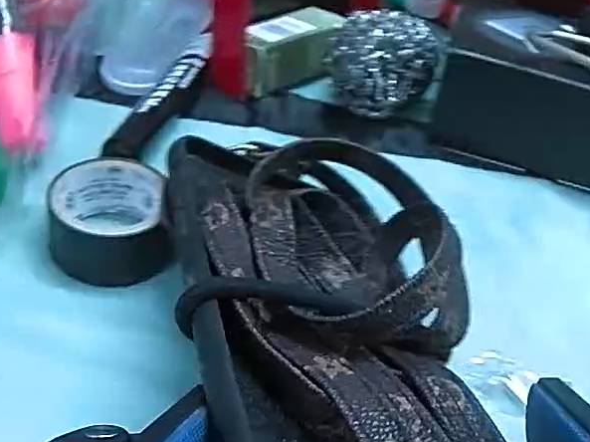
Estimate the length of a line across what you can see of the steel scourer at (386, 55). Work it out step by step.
True size ≈ 4.5 cm
Endpoints: (372, 118), (397, 11)
Size in the image = √((397 − 372)² + (118 − 11)²) = 110 px
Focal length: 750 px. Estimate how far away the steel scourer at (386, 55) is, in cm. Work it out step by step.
Distance from the camera = focal length × true size ÷ size in the image = 750 × 4.5 ÷ 110 = 30.7 cm
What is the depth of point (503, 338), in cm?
22.7
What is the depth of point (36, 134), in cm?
23.0
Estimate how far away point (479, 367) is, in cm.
21.5
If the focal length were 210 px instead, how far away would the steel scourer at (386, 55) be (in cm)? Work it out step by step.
Distance from the camera = focal length × true size ÷ size in the image = 210 × 4.5 ÷ 110 = 8.6 cm
